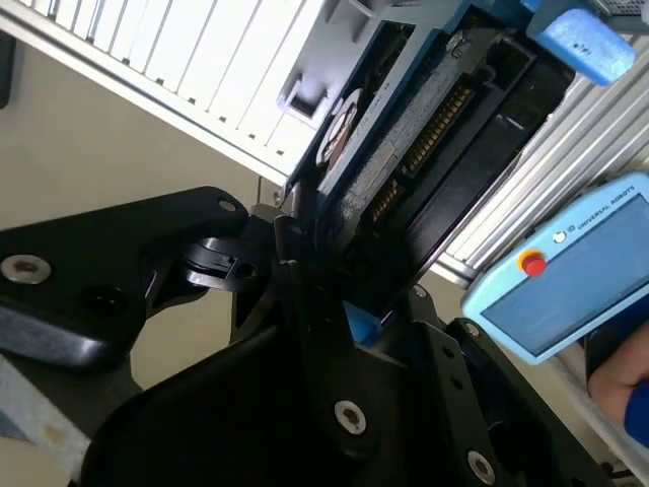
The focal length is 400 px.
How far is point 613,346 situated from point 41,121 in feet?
5.554

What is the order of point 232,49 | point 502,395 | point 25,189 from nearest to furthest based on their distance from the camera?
point 502,395 < point 232,49 < point 25,189

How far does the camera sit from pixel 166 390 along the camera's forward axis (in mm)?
60

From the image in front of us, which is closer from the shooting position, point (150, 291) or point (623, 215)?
point (150, 291)

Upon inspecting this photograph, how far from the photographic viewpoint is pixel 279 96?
1.548 ft

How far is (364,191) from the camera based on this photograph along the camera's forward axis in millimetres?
115

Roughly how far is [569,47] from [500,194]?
513 millimetres

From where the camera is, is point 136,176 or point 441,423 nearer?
point 441,423

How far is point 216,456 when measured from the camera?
56 millimetres

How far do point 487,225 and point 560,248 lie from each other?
10.1 centimetres

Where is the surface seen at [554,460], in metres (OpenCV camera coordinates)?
(0.046, 0.043, 0.080)

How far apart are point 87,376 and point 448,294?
1653 mm

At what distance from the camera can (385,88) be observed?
12.7cm

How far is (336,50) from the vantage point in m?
0.446

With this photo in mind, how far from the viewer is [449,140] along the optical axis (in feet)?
0.320

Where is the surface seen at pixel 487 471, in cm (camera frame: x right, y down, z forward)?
(2.8, 3.8, 6.8)

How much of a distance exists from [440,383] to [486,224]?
1.775ft

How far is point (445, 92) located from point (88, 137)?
1490 millimetres

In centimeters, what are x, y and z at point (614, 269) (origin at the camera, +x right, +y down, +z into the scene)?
(42.1, 3.3, 57.8)

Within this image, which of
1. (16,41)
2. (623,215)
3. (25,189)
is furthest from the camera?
(25,189)

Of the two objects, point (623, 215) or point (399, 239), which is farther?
point (623, 215)

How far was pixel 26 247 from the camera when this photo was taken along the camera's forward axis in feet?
0.215

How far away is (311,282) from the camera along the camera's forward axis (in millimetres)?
93
